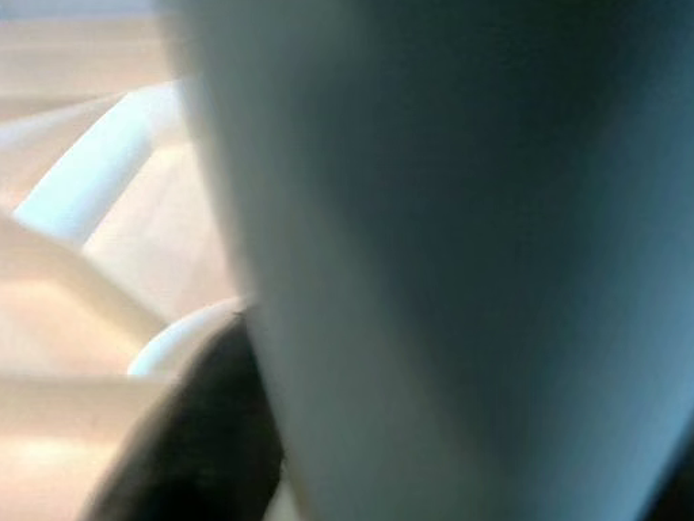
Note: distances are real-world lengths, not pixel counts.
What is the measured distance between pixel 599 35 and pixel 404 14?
0.014 meters

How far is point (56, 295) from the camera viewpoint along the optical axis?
0.188 meters

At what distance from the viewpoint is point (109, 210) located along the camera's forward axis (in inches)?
9.02

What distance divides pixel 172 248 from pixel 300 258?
0.165m

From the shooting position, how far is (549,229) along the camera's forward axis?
0.143 feet

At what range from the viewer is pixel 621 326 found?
0.048 meters

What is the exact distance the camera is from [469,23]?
0.039 m

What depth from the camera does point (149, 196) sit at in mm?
237

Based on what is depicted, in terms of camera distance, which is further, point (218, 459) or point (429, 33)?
point (218, 459)

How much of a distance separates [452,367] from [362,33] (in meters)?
0.029

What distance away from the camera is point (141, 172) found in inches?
9.88

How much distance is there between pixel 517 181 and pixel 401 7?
1.6 centimetres

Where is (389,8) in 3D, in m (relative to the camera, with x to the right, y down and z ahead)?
(0.003, -0.019, 0.040)

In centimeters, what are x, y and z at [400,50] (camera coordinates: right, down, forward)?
(0.4, -1.6, 4.1)

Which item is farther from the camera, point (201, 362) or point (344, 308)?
point (201, 362)

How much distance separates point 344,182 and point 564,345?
24 millimetres

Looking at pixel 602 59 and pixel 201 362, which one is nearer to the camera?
pixel 602 59

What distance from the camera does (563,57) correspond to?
0.129ft

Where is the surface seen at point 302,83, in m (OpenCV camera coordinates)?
(-0.004, -0.015, 0.047)

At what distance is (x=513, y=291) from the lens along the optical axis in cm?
4.5
